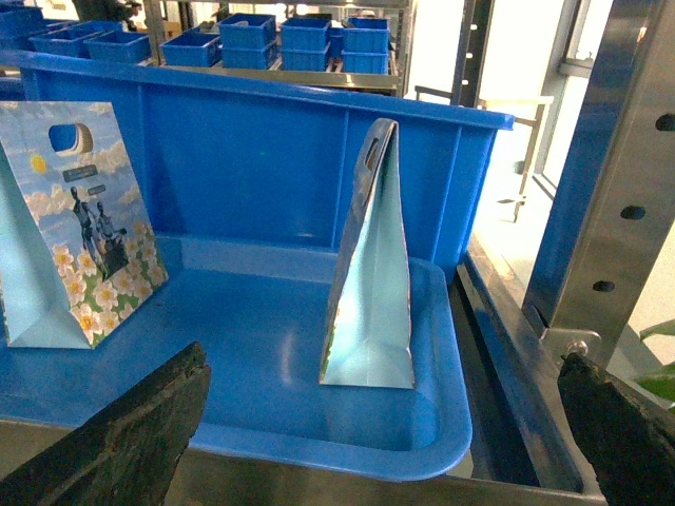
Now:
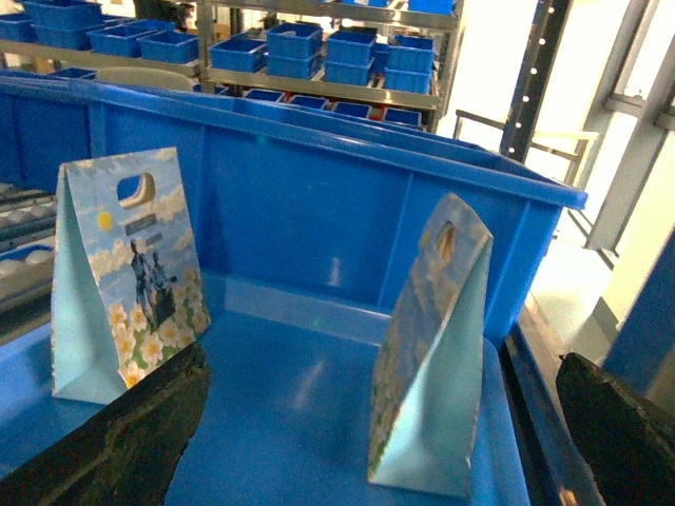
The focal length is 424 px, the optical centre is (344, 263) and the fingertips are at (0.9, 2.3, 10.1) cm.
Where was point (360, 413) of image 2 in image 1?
[317, 336]
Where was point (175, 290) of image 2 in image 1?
[126, 242]
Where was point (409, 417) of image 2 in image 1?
[350, 318]
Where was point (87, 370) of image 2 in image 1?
[40, 317]
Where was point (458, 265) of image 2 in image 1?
[376, 162]
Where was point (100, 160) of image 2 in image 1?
[26, 104]
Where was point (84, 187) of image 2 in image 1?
[11, 127]
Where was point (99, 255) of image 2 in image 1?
[37, 197]
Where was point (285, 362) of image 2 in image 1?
[246, 305]
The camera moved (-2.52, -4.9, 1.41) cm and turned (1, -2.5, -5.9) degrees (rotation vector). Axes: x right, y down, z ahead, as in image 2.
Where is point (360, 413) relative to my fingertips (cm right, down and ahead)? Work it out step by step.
In image 1: (317, 336)
Lens distortion: small
Without the rotation = (317, 336) rotated by (-1, 2.5, 5.9) degrees = (328, 341)
Parallax in y = 341 - 413 = -72 px
Pixels from centre = 341 - 263 = 78 px
Depth = (focal length × move down - pixels from centre × move ahead) / parallax = (424 × (-4.9) - 78 × 1.41) / (-72) = (-2077.6 - 109.98) / (-72) = -2187.58 / (-72) = 30.4 cm
Right of the camera = (x - centre x) × depth / focal length = (360 - 344) × 30.4 / 424 = 1.1 cm
Down from the camera = (y - centre y) × depth / focal length = (413 - 263) × 30.4 / 424 = 10.8 cm
Offset = (right, down, depth) - fingertips = (1.1, 10.8, 30.4) - (0.9, 2.3, 10.1) = (0.2, 8.5, 20.3) cm
Between the fingers? no
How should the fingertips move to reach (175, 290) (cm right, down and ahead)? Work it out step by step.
In image 1: (126, 242)
Lens distortion: small
Without the rotation = (126, 242) rotated by (-1, 2.5, 5.9) degrees = (152, 229)
Parallax in y = 229 - 290 = -61 px
Pixels from centre = 229 - 263 = -34 px
Depth = (focal length × move down - pixels from centre × move ahead) / parallax = (424 × (-4.9) - (-34) × 1.41) / (-61) = (-2077.6 - (-47.94)) / (-61) = -2029.66 / (-61) = 33.3 cm
Right of the camera = (x - centre x) × depth / focal length = (175 - 344) × 33.3 / 424 = -13.3 cm
Down from the camera = (y - centre y) × depth / focal length = (290 - 263) × 33.3 / 424 = 2.1 cm
Offset = (right, down, depth) - fingertips = (-13.3, 2.1, 33.3) - (0.9, 2.3, 10.1) = (-14.2, -0.2, 23.2) cm
Between the fingers? no
